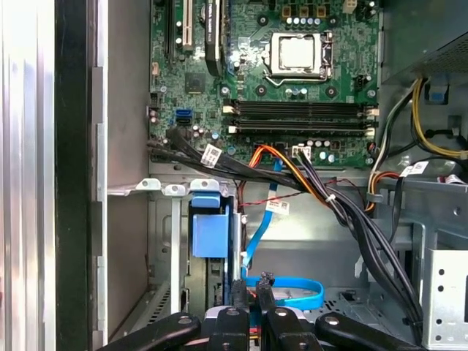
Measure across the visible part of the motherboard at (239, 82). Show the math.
Real size ≈ 24.4 cm
Endpoints: (150, 82), (377, 84)
Size in pixels = √((377 - 150)² + (84 - 82)²) = 227 px
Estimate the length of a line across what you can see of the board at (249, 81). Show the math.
Real size ≈ 24.3 cm
Endpoints: (150, 80), (377, 84)
Size in pixels = √((377 - 150)² + (84 - 80)²) = 227 px
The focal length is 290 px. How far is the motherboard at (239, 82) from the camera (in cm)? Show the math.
Depth = focal length · real size / size in pixels = 290 · 24.4 / 227 = 31.2 cm
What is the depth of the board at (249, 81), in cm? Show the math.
Depth = focal length · real size / size in pixels = 290 · 24.3 / 227 = 31.0 cm
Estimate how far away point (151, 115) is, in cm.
30.4
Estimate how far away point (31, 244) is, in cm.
34.0
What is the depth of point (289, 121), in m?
0.30
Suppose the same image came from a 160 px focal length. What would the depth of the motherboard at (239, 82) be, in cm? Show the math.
Depth = focal length · real size / size in pixels = 160 · 24.4 / 227 = 17.2 cm
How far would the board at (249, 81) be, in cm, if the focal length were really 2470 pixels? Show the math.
Depth = focal length · real size / size in pixels = 2470 · 24.3 / 227 = 264.4 cm
